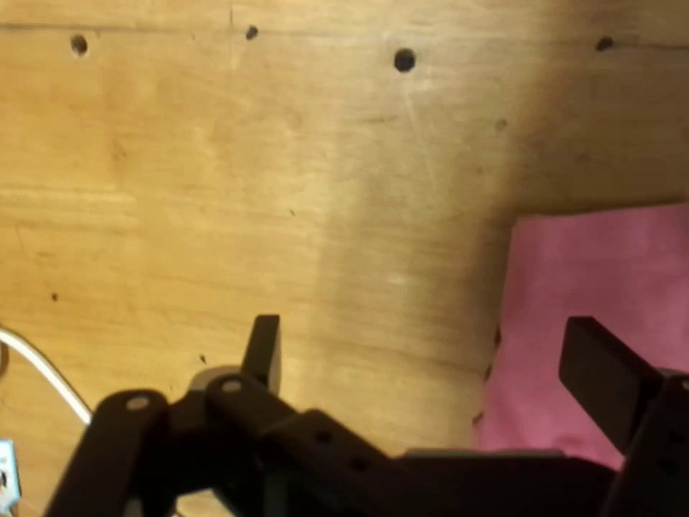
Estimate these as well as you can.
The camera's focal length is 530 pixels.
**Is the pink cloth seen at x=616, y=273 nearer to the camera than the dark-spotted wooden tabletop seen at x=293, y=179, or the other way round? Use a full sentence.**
The dark-spotted wooden tabletop seen at x=293, y=179 and the pink cloth seen at x=616, y=273 differ in depth, and the closer of them is the pink cloth.

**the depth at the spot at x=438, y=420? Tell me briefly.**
The depth of the spot at x=438, y=420 is 26.2cm.

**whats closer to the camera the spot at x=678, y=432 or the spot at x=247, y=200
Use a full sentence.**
Out of the spot at x=678, y=432 and the spot at x=247, y=200, closest to the camera is the spot at x=678, y=432.

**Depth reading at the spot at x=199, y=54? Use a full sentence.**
The estimated depth of the spot at x=199, y=54 from the camera is 24.4cm.

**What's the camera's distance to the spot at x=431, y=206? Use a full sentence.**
From the viewpoint of this photo, the spot at x=431, y=206 is 23.8cm away.

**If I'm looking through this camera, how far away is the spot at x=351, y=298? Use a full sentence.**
In this image, the depth of the spot at x=351, y=298 is roughly 25.6cm.

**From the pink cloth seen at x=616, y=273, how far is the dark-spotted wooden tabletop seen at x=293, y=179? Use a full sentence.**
The straight-line distance between the pink cloth seen at x=616, y=273 and the dark-spotted wooden tabletop seen at x=293, y=179 is 14.2cm.

